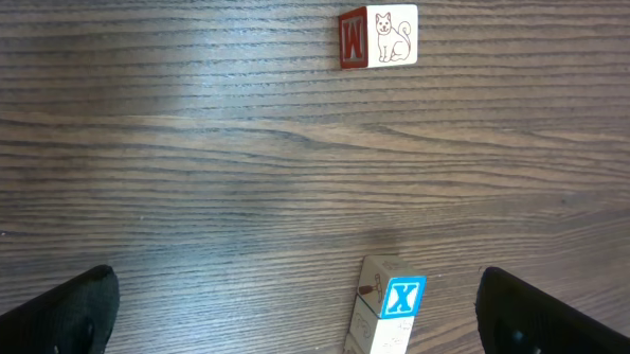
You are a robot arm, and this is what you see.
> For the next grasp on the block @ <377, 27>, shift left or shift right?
Right
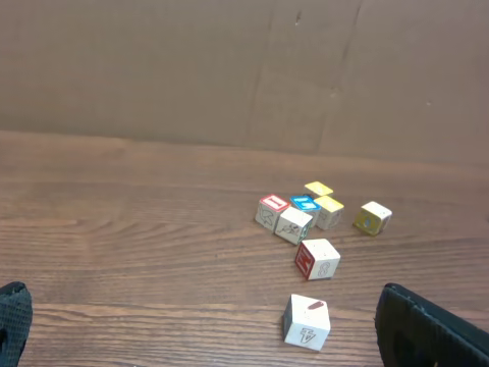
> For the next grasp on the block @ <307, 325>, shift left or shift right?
Right
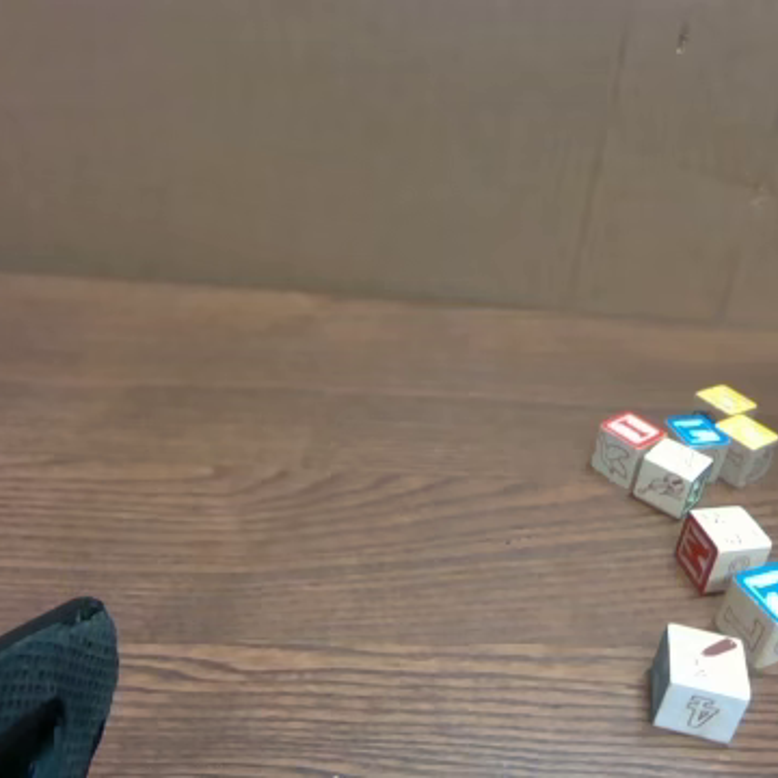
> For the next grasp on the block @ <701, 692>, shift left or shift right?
Right
